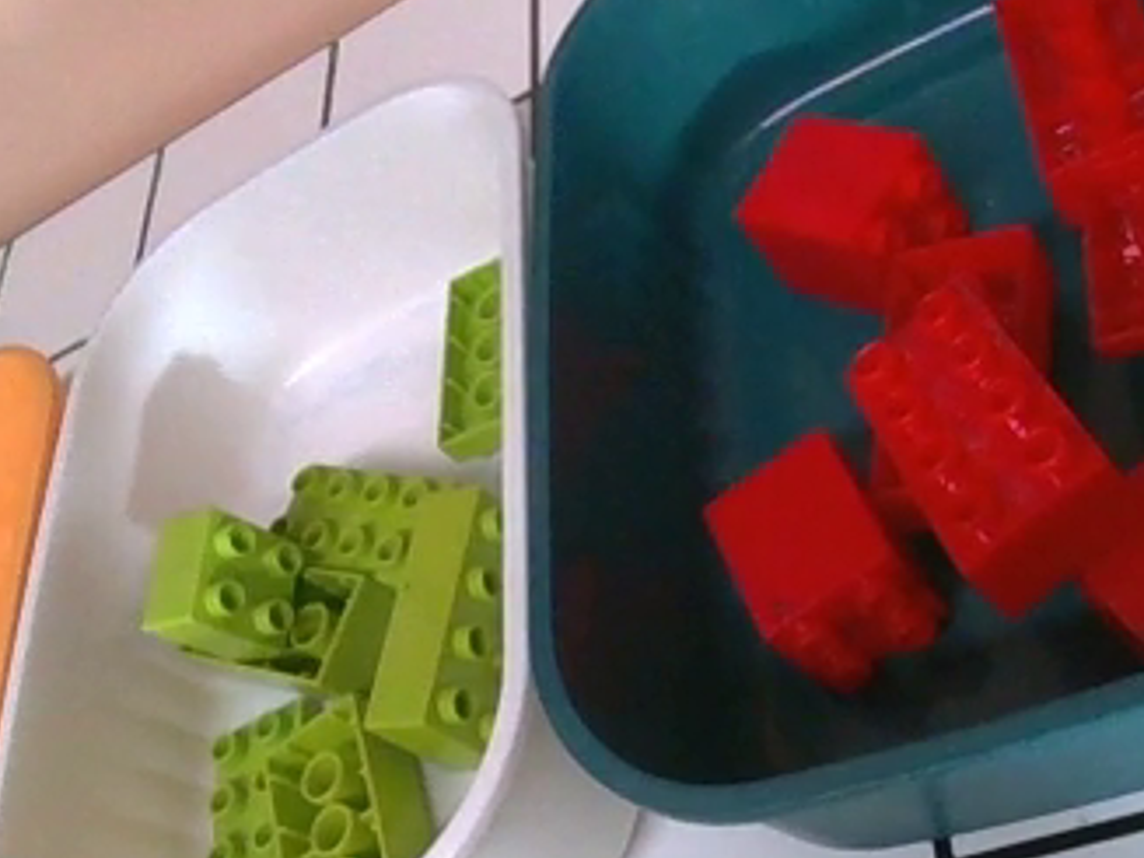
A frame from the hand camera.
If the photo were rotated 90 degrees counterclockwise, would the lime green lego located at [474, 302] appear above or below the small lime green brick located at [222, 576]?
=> Above
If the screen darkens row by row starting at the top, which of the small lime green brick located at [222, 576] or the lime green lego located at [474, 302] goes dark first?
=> The lime green lego
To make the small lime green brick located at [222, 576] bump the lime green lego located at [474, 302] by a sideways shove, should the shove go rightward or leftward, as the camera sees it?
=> Rightward
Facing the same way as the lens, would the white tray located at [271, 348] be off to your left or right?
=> Left
